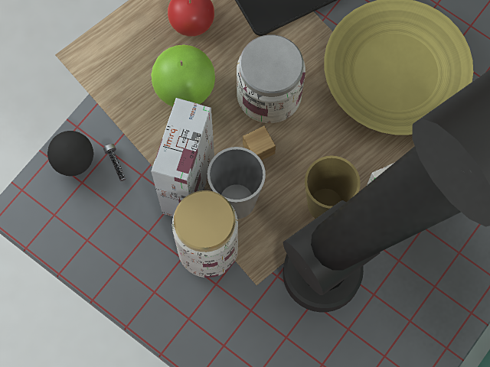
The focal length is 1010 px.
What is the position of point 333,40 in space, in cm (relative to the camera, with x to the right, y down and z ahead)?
(11.5, -18.6, 131.1)

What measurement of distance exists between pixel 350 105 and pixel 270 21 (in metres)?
0.161

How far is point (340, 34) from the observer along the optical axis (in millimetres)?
1316

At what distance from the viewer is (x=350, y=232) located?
88.5 centimetres

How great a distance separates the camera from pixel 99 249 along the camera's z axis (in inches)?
49.21

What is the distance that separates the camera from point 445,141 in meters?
0.547

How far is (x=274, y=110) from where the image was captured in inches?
49.31

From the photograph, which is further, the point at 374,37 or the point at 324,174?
the point at 374,37

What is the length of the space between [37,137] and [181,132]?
41.55 inches

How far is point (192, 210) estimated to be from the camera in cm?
112.0

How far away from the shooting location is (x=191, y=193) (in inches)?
44.41

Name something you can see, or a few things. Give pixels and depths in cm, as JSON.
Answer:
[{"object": "block", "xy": [259, 143], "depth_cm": 125.9}]

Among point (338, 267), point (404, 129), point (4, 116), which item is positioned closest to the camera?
point (338, 267)

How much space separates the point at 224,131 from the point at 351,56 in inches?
7.66

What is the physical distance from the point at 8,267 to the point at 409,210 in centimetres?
144.4

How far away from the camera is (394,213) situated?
0.745 meters

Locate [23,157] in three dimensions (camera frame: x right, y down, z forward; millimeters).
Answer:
(-459, -53, 2091)

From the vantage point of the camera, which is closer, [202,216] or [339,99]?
[202,216]
